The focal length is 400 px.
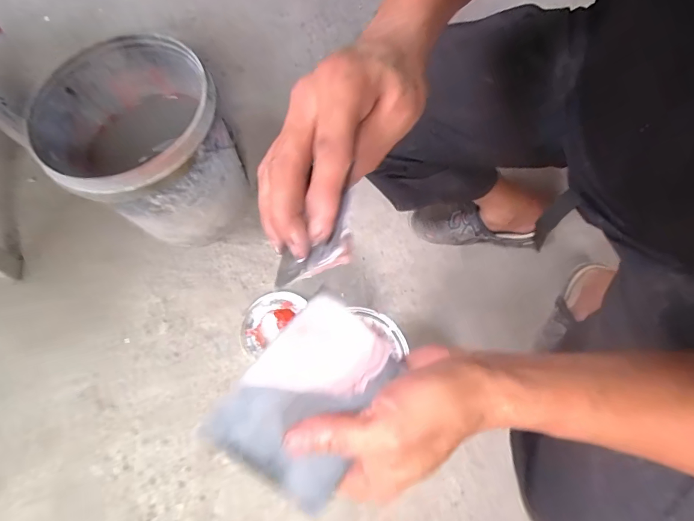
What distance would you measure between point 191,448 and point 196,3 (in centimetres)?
110.7

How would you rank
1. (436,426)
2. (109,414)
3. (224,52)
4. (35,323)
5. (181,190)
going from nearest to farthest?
(436,426) < (181,190) < (109,414) < (35,323) < (224,52)

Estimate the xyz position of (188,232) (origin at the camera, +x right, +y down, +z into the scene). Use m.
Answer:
(-0.321, -0.057, 0.804)

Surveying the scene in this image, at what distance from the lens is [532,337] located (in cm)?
72.9

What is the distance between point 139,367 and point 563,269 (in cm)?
84.4

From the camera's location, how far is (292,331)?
274mm

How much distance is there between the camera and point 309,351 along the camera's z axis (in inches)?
10.63

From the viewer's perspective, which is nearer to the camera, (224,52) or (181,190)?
(181,190)

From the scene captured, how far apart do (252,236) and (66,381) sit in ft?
1.487

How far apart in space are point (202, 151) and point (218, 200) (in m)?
0.153

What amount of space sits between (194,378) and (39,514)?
330mm

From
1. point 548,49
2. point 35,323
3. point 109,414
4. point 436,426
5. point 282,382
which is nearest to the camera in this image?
point 436,426

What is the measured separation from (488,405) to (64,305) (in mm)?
913

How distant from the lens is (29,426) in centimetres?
73.8

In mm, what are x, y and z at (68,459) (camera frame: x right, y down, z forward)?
(-507, 363, 723)

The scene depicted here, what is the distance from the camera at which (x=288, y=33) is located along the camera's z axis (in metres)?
1.070

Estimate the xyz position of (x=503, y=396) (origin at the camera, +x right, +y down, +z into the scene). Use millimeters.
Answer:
(92, 80, 232)

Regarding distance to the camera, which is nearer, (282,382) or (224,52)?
(282,382)

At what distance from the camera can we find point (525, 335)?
0.734 meters

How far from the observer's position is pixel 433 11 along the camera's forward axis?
27.0 cm

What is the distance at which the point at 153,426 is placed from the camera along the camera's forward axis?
0.745 meters

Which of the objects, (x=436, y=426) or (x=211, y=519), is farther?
(x=211, y=519)

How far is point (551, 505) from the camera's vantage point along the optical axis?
0.424 meters
